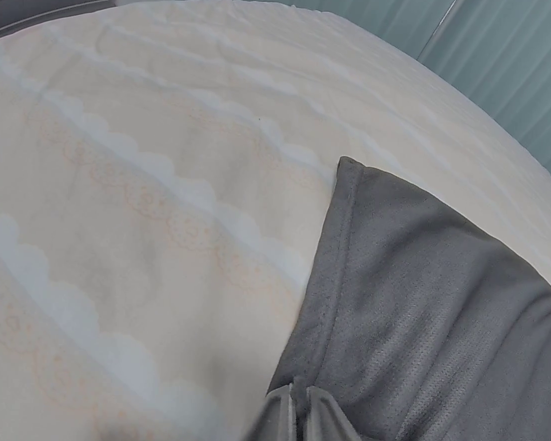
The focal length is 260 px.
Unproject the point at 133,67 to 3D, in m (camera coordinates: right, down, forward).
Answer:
(-0.128, -0.140, 0.207)

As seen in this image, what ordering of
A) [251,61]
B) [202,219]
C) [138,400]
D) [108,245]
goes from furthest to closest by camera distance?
1. [251,61]
2. [202,219]
3. [108,245]
4. [138,400]

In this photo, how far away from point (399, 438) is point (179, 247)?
12.6 centimetres

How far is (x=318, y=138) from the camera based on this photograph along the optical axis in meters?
0.199

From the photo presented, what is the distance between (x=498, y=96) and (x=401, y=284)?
5.061ft

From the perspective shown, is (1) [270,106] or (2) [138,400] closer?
(2) [138,400]

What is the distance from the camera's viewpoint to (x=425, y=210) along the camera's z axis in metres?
0.164

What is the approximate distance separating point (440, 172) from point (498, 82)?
1363 millimetres

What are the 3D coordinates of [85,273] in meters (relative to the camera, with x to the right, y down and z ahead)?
(-0.077, 0.019, 0.091)

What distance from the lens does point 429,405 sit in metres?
0.086

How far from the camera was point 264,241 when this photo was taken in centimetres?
12.7

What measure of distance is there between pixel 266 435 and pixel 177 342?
0.158ft

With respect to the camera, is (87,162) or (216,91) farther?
(216,91)

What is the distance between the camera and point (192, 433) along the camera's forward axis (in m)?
0.068

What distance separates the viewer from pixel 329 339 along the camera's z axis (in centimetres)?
10.1

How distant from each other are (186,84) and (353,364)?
228 mm

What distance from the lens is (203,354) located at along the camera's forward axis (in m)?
0.087

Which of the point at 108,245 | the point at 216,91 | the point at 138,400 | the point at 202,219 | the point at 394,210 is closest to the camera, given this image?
the point at 138,400

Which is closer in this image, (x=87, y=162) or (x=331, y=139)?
(x=87, y=162)

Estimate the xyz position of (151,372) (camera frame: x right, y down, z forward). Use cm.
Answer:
(-4.5, 5.1, 7.7)

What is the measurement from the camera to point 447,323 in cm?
11.2

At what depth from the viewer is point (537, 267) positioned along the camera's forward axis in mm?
209

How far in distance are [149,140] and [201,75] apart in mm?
110
